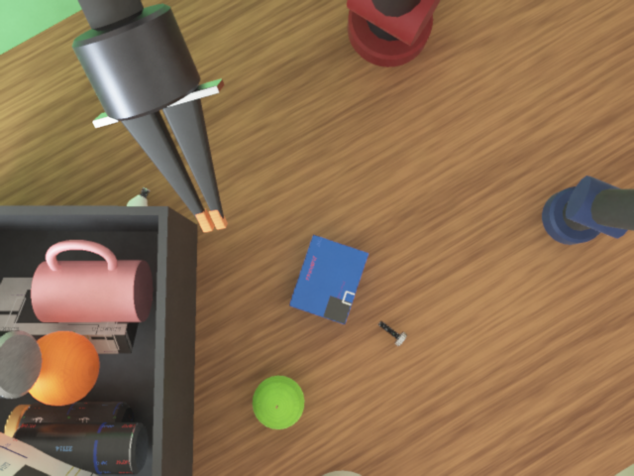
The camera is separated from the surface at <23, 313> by 30 inches.
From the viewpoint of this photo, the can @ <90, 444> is 26 inches away.
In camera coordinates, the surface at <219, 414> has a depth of 32 inches.
